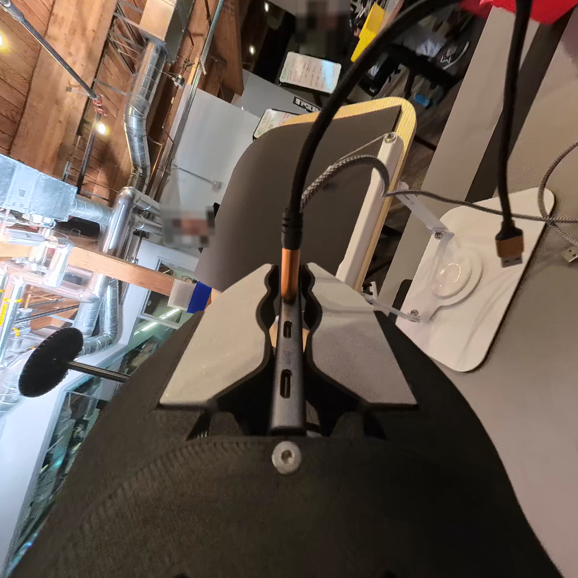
Euclidean distance the surface at 547,501 to the surface at 23,0:
3.88 meters
estimated 3D distance, the surface at 129,409 to the surface at 274,113:
1.67 meters
depth at the surface at 143,104:
2.64 meters
the surface at 416,539 camera range:
0.04 meters
camera depth of the surface at 274,113:
1.37 meters
lens-to-surface at 547,501 distance:
0.19 meters
